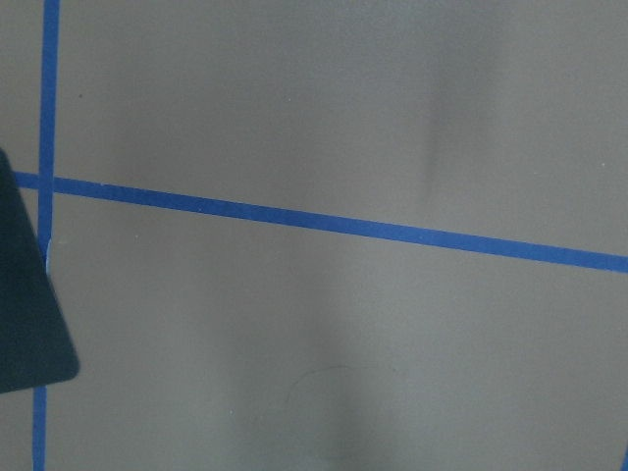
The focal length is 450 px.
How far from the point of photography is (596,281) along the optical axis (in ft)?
0.903

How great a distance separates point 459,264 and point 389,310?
0.052 metres

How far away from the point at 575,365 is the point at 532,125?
15.3 centimetres

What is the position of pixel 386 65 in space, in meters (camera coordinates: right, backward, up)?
(0.041, -0.261, 0.097)

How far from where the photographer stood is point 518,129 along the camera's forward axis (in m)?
0.262

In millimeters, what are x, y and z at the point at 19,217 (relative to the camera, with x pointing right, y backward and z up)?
(-191, -292, 11)

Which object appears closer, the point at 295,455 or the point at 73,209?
the point at 73,209

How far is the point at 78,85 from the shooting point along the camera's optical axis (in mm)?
275

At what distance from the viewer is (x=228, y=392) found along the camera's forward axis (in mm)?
306

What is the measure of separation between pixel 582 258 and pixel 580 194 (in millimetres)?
39

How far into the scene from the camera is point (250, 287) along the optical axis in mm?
292

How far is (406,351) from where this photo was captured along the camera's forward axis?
0.292 meters

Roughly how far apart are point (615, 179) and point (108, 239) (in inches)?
12.30

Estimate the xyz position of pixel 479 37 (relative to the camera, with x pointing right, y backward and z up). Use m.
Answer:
(0.093, -0.255, 0.111)

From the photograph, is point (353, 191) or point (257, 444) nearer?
point (353, 191)

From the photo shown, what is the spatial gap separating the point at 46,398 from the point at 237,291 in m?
0.161

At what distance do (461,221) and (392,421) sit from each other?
141mm

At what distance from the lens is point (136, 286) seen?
297 millimetres

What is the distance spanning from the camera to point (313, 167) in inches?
10.81

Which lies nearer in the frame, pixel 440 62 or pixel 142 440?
pixel 440 62

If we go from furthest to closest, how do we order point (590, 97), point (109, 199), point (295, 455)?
point (295, 455) → point (109, 199) → point (590, 97)

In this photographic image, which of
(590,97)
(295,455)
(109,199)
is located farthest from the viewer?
(295,455)

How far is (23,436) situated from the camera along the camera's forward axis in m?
0.324
